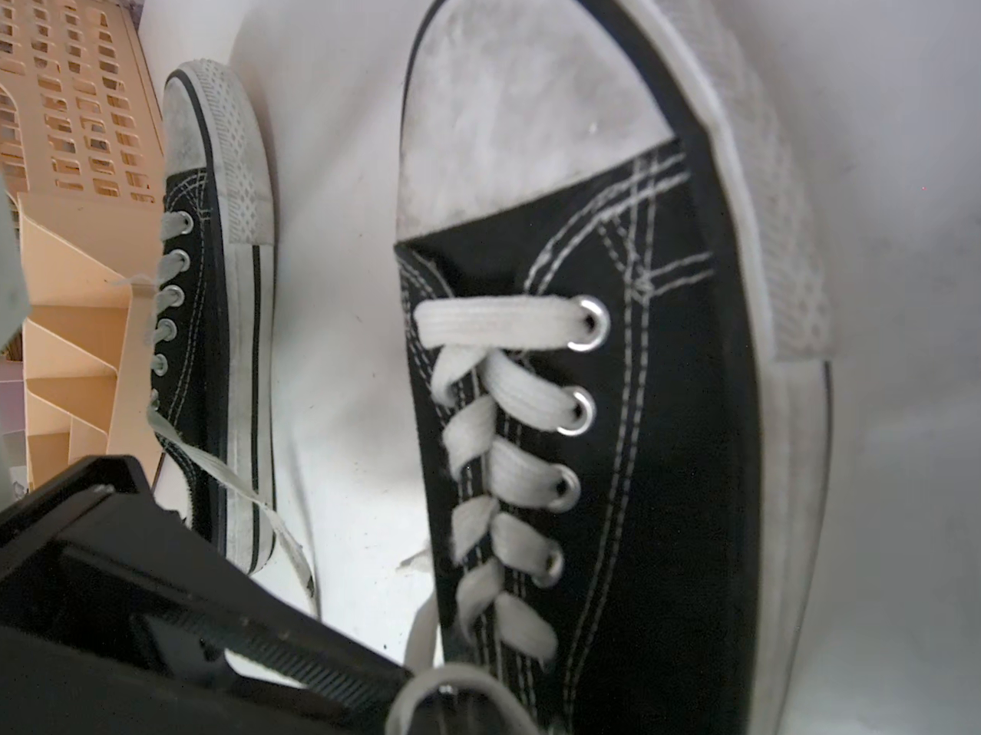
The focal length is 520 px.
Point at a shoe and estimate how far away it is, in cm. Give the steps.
Pixel: (619, 332)
Edges: (419, 443), (827, 398)
Span in pixels = sqrt((827 - 419)**2 + (443 - 398)**2) = 410 px
True span ~ 7.8 cm
Depth = focal length * true span / span in pixels = 520 * 7.8 / 410 = 9.9 cm
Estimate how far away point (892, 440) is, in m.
0.087
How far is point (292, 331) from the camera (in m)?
0.255
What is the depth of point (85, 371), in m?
0.419
